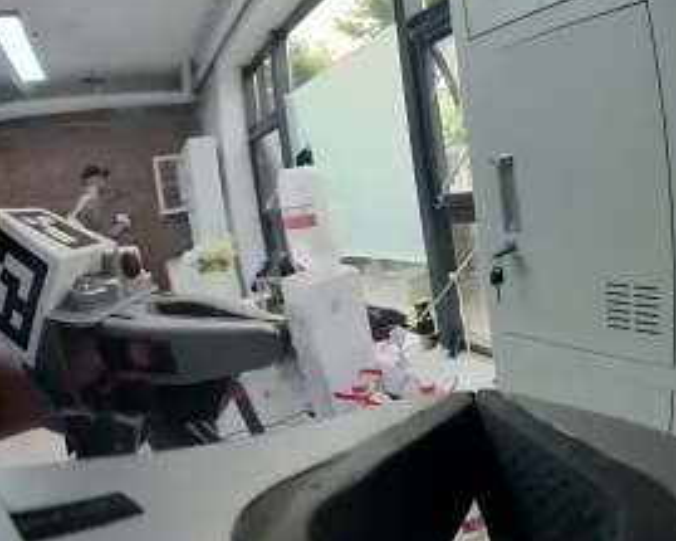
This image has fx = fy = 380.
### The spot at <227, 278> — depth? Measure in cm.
~163.1 cm

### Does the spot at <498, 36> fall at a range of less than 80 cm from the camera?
yes

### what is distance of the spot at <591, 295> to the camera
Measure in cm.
~39.9 cm

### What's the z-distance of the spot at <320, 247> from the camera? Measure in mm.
~1798 mm

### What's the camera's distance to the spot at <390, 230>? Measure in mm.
~2137 mm

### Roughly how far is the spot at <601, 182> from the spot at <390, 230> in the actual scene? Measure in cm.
~179.4 cm

